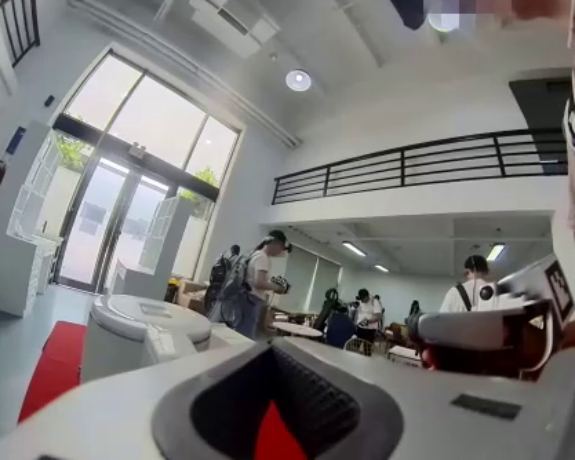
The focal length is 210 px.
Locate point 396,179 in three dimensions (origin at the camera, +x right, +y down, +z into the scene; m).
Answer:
(1.747, -0.809, 3.183)

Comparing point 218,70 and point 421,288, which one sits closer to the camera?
point 218,70

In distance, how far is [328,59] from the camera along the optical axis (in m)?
3.705

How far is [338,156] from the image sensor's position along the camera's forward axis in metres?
4.102

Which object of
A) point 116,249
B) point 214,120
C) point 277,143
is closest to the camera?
point 116,249

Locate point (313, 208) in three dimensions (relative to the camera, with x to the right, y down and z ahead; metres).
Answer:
(0.497, -0.405, 3.944)

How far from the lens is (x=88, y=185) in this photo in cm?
238.6

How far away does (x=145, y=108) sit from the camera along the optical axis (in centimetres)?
299.2

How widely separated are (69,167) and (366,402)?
409.2cm

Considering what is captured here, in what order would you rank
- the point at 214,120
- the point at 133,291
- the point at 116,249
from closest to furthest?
the point at 133,291
the point at 116,249
the point at 214,120

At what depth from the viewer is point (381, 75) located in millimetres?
3862

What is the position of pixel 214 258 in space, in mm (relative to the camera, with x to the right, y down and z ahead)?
(-1377, 533, 3747)

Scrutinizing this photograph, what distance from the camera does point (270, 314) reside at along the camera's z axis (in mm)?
4621

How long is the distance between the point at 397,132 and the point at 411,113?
0.476 meters

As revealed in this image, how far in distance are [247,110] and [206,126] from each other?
38.83 inches

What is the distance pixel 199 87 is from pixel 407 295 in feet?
24.889

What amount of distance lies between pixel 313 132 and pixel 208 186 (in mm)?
2780

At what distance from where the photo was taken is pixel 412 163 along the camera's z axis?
10.080ft

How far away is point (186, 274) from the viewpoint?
11.419 ft

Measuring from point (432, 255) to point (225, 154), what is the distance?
17.138ft

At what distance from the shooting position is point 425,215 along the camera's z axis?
8.692 ft

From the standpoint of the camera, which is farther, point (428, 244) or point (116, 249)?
point (428, 244)

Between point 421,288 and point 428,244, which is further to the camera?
point 421,288
